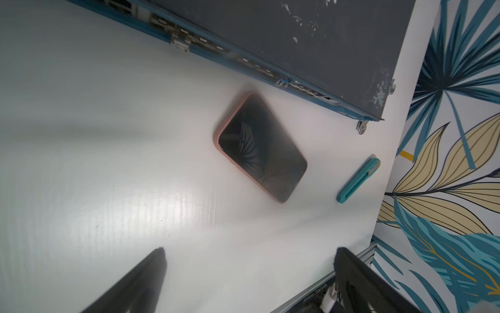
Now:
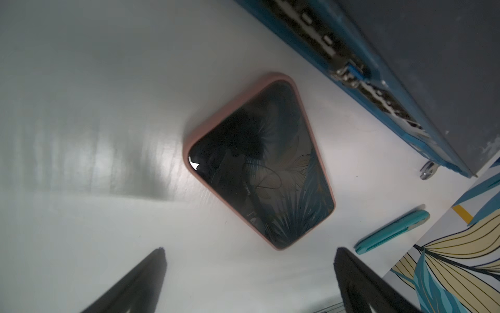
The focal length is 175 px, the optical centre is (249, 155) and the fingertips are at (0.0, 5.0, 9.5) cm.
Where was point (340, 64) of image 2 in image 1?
[276, 79]
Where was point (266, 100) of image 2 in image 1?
[249, 105]
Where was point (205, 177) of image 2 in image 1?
[229, 154]
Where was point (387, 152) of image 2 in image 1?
[327, 120]
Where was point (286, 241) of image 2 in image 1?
[285, 195]
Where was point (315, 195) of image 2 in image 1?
[292, 157]
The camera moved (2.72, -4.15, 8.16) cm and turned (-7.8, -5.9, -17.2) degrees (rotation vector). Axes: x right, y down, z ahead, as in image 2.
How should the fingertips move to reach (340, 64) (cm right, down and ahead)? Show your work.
Match in image 1: (276, 79)
Lens distortion: small, but non-square pixels can throw off triangulation
Estimated depth ≈ 7.8 cm
Right of the camera ≈ 4.1 cm
Down from the camera ≈ -3.8 cm
Offset = (right, down, depth) - fingertips = (4.1, -3.8, 7.8) - (0.0, 5.0, 9.5) = (4.1, -8.8, -1.7) cm
Would closing now pinch that exact spot? no
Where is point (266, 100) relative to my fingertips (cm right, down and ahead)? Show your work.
Match in image 1: (249, 105)
Lens distortion: small, but non-square pixels can throw off triangulation
Estimated depth ≈ 9.5 cm
Right of the camera ≈ 0.9 cm
Down from the camera ≈ -2.8 cm
Offset = (right, down, depth) - fingertips = (0.9, -2.8, 9.5) - (0.0, 5.0, 9.5) = (0.9, -7.8, 0.0) cm
Would closing now pinch that exact spot? no
